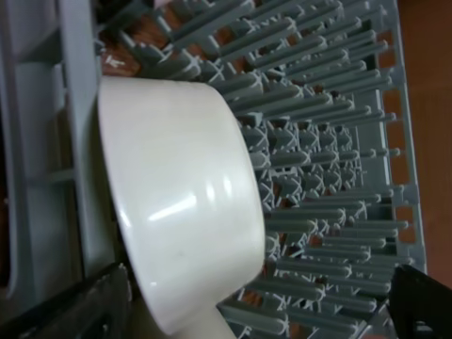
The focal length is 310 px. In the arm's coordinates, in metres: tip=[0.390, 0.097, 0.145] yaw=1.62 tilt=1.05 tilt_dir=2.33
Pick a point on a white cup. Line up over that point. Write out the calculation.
White cup: at (186, 198)
Where the gripper would land: (207, 272)
Gap right in the image ≈ -0.011 m
Gap up in the image ≈ 0.026 m
Image right, in the arm's axes = (cos(yaw), sin(yaw)) = (cos(1.62), sin(1.62)) = (-0.049, 0.999)
Image up, in the arm's axes = (-sin(yaw), cos(yaw)) = (-0.999, -0.049)
Move = gap right * image right + gap up * image up = -0.011 * (-0.049, 0.999) + 0.026 * (-0.999, -0.049) = (-0.025, -0.012) m
New position = tip + move = (0.390, 0.097) + (-0.025, -0.012) = (0.365, 0.085) m
Distance to move = sqrt((-0.025)^2 + (-0.012)^2) = 0.028 m
Already lined up (within 0.02 m)? 0.028 >= 0.02, so no
